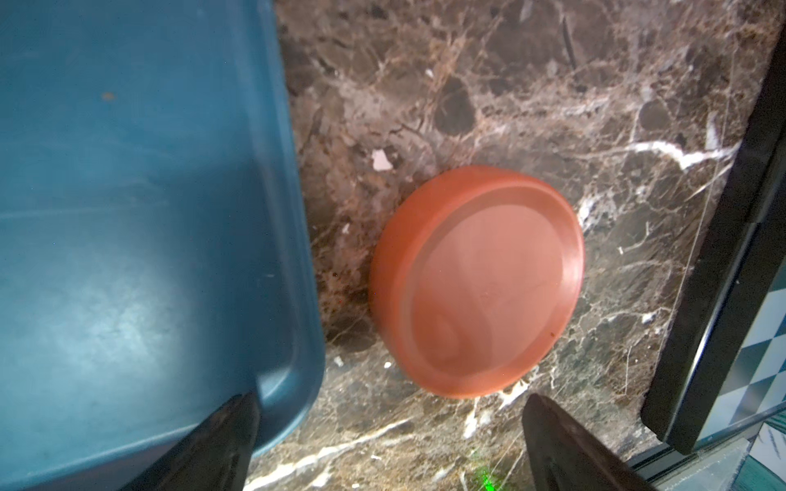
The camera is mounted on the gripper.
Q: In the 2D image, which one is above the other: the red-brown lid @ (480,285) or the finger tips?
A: The red-brown lid @ (480,285)
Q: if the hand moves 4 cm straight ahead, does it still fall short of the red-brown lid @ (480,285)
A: No
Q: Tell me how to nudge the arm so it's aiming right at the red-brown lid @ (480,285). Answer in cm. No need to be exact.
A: right: 3, up: 4
